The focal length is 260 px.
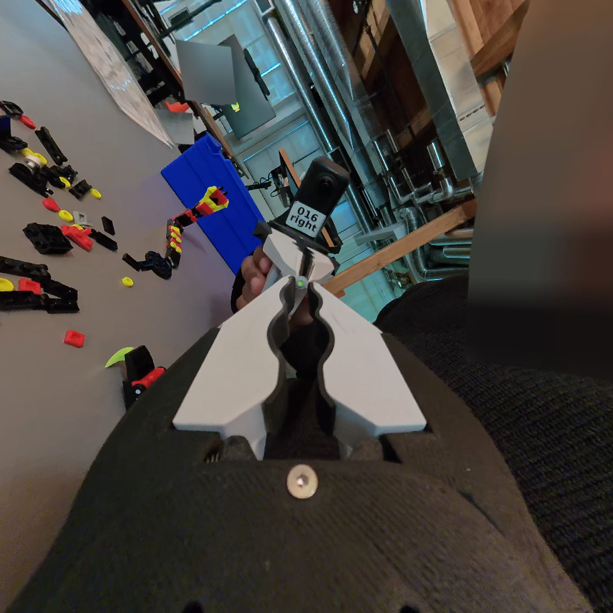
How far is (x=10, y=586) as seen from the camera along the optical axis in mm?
84

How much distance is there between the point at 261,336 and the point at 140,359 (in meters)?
0.103

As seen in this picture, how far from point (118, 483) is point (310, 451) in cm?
17.7

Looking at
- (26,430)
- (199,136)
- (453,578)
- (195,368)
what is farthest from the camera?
(199,136)

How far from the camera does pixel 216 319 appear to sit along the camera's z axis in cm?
33.8

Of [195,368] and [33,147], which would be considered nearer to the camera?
[195,368]

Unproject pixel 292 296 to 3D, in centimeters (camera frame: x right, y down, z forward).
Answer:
(-0.6, -0.5, 11.8)

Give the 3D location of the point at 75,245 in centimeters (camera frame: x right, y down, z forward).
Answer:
(-16.4, -4.3, 18.2)

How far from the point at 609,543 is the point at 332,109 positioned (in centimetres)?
611.0

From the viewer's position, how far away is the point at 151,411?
6.7cm

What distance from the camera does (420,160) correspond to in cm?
385.6

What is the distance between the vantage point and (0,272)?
129mm

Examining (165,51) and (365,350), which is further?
(165,51)

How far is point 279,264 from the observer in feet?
0.585

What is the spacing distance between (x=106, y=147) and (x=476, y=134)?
2.927 meters

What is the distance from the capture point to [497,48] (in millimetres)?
2090

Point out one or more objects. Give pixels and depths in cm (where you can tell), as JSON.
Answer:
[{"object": "grey table", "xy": [83, 431], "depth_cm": 12.6}, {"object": "light grey ring", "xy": [301, 283]}]

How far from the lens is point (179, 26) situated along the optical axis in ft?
9.066
